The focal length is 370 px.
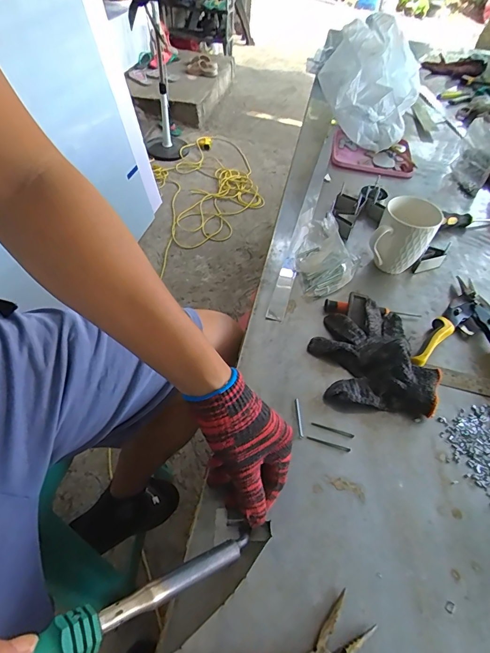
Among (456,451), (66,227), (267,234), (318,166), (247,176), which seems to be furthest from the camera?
(247,176)

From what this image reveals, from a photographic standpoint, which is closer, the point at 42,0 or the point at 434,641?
the point at 434,641

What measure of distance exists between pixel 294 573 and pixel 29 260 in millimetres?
369

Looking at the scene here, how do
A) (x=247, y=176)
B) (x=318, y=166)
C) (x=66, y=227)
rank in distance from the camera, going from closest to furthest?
1. (x=66, y=227)
2. (x=318, y=166)
3. (x=247, y=176)

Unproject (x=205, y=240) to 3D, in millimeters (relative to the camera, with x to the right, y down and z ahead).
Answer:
(-197, -430, 1849)

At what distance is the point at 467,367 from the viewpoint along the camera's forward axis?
20.15 inches

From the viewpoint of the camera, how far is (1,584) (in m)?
0.351

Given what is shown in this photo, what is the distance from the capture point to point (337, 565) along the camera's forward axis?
1.151 ft

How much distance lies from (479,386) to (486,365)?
4.6 cm

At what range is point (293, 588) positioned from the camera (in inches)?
13.28

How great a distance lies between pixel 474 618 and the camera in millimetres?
333

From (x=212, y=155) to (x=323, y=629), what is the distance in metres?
2.447

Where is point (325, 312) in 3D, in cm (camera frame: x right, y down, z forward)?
(12.3, -2.2, 56.2)

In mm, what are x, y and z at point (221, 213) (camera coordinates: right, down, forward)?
(-126, -613, 2000)

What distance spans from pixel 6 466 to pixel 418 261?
636 millimetres

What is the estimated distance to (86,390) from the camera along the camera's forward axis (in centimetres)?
42.8

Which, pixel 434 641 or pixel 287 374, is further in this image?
pixel 287 374

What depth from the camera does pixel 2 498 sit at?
0.362 metres

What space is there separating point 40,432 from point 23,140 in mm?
284

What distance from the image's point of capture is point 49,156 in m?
0.291

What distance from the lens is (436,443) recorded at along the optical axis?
1.442ft

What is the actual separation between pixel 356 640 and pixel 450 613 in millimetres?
95

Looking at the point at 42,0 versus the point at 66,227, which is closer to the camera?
the point at 66,227
